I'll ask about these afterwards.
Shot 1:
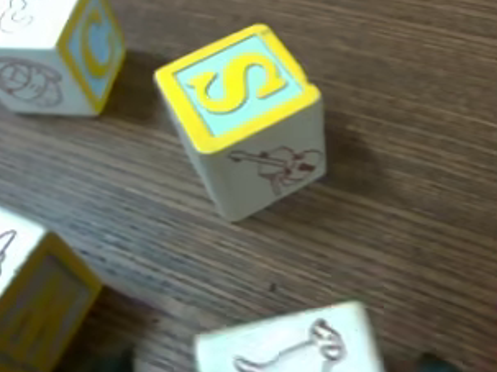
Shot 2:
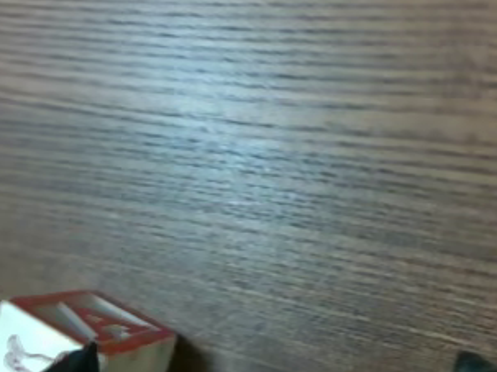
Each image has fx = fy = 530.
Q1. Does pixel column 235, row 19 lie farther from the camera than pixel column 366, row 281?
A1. Yes.

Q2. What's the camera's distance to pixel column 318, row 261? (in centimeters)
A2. Approximately 11.9 centimetres.

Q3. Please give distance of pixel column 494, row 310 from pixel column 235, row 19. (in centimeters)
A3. Approximately 9.0 centimetres.

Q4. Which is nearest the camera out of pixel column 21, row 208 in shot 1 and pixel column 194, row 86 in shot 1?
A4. Pixel column 194, row 86 in shot 1.

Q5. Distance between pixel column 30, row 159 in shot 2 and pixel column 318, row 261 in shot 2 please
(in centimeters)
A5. Approximately 9.1 centimetres.

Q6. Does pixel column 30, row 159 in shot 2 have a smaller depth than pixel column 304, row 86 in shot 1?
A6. No.

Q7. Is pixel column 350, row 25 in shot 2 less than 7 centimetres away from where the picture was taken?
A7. No.

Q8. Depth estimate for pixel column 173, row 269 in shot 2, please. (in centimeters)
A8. Approximately 13.4 centimetres.

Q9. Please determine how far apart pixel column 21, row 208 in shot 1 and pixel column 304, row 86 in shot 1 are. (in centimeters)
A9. Approximately 8.6 centimetres.

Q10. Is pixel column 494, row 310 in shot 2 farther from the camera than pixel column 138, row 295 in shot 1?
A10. No.

